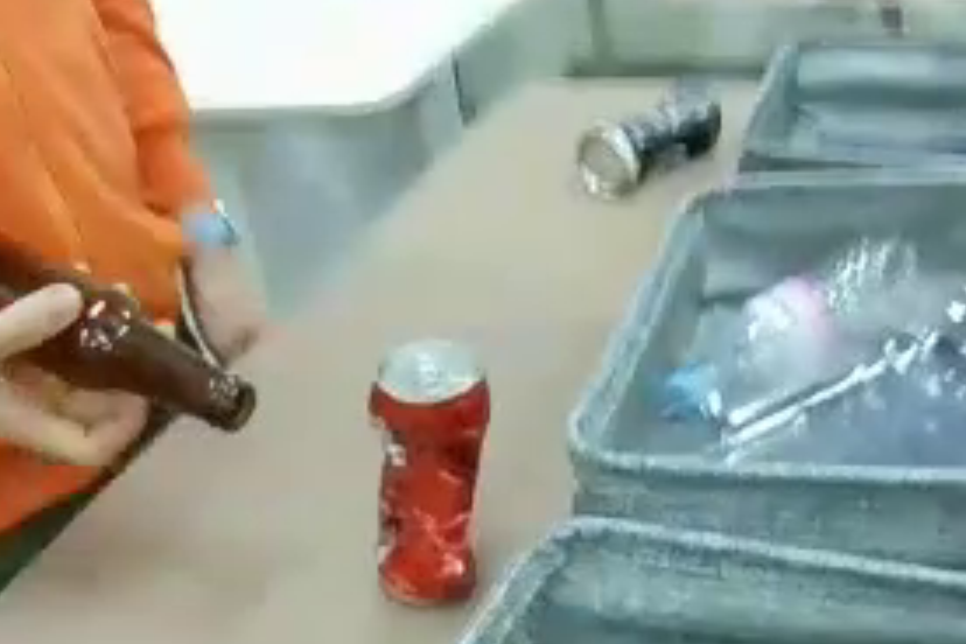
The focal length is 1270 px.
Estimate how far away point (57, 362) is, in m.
0.62
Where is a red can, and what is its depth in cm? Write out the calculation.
Location: (428, 470)
Endpoints: (428, 341), (428, 607)
Apparent size = 607 - 341 = 266 px
True size ≈ 13.0 cm
Distance from the camera = focal length * true size / apparent size = 1270 * 13.0 / 266 = 62.1 cm
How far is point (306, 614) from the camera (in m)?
0.64
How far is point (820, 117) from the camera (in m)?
0.99
